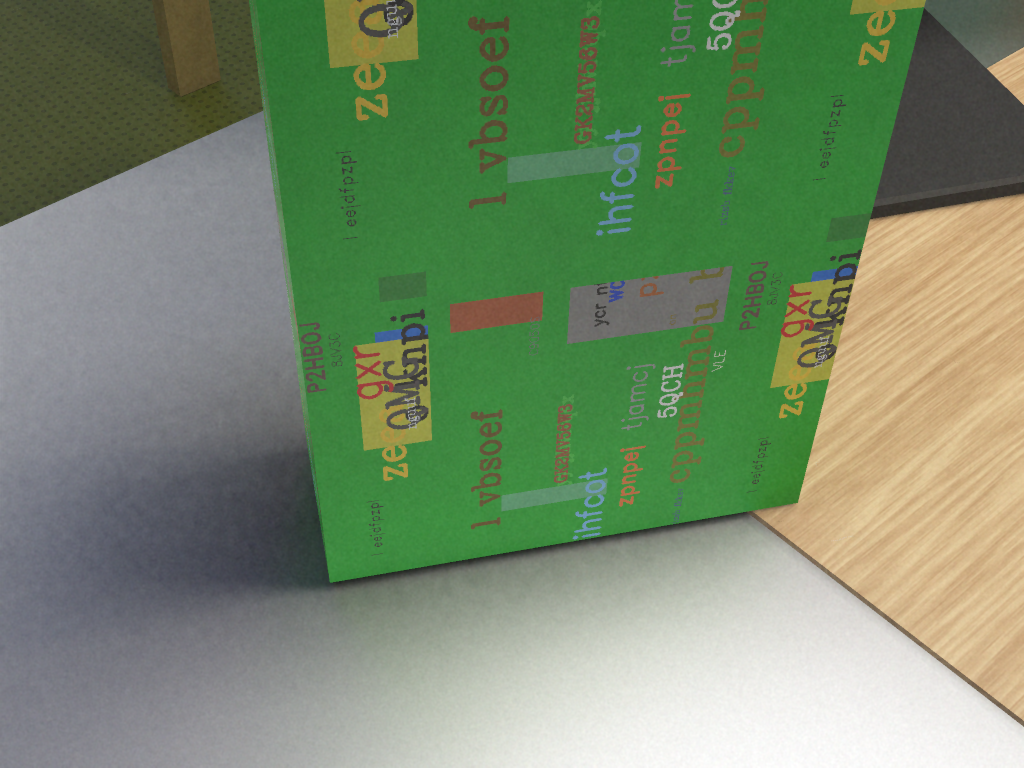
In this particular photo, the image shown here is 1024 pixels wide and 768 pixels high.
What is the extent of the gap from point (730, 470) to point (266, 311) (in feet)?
0.64

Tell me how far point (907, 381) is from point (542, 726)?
19.6 centimetres

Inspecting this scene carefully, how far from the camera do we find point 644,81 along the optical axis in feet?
1.02

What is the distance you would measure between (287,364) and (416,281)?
0.531 feet

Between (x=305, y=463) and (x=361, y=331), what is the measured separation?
0.12 meters

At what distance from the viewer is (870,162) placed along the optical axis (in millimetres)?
343

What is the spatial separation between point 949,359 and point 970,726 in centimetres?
15.6

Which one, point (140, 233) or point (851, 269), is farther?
point (140, 233)

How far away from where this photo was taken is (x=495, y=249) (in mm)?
334

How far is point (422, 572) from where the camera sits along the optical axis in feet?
1.37

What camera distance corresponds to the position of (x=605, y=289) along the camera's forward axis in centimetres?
35.2

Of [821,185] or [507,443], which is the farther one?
[507,443]

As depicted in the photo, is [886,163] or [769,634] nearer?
[769,634]

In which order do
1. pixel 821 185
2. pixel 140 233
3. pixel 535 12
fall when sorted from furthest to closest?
pixel 140 233, pixel 821 185, pixel 535 12

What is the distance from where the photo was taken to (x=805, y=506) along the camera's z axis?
43.7 cm

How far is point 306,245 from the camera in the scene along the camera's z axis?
0.32 m

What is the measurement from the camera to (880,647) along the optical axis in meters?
0.40

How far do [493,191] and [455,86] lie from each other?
32 mm

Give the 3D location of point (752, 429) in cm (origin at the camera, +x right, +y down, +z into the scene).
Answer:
(7.4, 1.4, 40.6)

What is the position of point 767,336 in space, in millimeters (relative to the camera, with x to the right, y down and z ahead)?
(73, -14, 379)

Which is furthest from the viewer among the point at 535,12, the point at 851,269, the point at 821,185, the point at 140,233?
the point at 140,233

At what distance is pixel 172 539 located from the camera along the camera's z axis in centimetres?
42.5

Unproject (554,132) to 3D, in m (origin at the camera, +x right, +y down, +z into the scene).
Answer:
(0.010, -0.060, 0.314)
